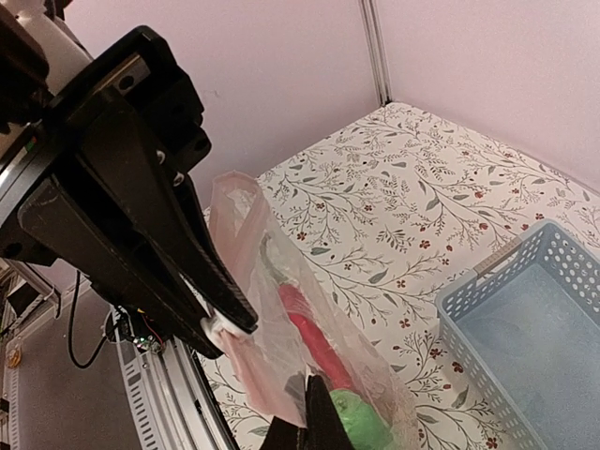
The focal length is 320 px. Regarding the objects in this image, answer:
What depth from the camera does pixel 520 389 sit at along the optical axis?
276mm

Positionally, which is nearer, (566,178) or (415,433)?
(415,433)

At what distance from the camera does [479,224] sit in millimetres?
458

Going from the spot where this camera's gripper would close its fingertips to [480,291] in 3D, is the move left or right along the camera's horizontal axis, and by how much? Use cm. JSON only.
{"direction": "right", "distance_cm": 21.8}

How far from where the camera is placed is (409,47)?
0.666m

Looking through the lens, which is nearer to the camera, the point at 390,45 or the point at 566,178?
the point at 566,178

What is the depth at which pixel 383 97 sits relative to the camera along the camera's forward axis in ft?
2.767

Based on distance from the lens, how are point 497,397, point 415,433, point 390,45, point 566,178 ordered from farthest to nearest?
point 390,45
point 566,178
point 415,433
point 497,397

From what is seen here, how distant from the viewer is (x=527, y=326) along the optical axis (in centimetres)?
32.3

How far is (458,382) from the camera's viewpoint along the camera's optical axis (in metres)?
0.313

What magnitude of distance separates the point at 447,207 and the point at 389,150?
20.8 cm

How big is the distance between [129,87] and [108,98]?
0.073ft

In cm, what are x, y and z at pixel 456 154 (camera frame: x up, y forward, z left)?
(14.0, 58.9, -31.6)

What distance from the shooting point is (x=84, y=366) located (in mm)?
448

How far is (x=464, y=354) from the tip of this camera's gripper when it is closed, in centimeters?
28.3

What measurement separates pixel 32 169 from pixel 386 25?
0.826 meters

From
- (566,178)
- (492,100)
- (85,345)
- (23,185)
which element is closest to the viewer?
(23,185)

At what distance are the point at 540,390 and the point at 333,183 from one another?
504mm

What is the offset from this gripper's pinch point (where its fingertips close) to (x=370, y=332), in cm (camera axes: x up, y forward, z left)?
(-9.0, 30.2, -9.0)

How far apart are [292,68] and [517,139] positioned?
52.7cm

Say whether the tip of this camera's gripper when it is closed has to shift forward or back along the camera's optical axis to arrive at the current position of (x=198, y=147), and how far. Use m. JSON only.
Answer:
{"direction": "forward", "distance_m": 0.043}

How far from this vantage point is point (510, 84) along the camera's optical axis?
1.622 ft

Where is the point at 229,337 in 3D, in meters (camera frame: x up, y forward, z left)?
(-0.034, 0.090, 0.022)

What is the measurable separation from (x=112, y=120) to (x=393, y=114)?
0.779 meters

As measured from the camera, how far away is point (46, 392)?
17.04 inches

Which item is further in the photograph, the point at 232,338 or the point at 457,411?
the point at 457,411

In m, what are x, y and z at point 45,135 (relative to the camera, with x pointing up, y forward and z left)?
(0.028, 0.077, 0.082)
